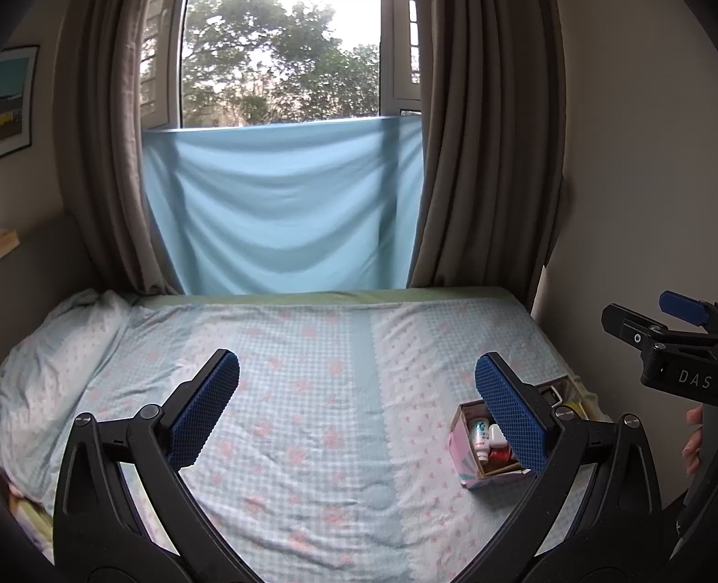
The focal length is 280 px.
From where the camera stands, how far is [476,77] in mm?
645

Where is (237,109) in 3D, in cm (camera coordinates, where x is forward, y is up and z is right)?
(87.3, 71.5, -48.6)

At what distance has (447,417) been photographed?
1.984 ft

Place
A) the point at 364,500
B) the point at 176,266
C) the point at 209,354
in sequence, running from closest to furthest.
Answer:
the point at 364,500, the point at 209,354, the point at 176,266

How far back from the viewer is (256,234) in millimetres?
1126

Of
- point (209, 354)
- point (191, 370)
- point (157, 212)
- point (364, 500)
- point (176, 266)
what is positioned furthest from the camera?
point (176, 266)

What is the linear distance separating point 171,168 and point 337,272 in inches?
34.81

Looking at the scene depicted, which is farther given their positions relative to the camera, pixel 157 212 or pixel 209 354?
pixel 157 212

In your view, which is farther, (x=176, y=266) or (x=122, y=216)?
(x=176, y=266)

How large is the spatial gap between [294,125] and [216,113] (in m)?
0.35

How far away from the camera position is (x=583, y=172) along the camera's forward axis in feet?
2.25

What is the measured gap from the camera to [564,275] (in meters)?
0.88

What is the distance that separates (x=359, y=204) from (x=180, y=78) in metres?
0.99

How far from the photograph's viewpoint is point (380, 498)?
449 mm

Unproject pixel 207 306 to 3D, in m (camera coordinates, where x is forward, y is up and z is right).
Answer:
(0.935, -0.064, -0.557)

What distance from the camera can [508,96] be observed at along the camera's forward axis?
2.261 feet

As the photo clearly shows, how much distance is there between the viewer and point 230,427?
566 millimetres

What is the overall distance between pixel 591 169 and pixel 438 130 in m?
0.56

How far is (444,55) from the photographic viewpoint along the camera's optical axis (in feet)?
2.05

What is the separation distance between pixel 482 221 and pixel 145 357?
127.7 cm

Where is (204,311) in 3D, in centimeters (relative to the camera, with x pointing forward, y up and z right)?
(91.1, -7.9, -56.0)

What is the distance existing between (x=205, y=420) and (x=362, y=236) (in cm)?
112.4

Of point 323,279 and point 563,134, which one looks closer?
point 563,134
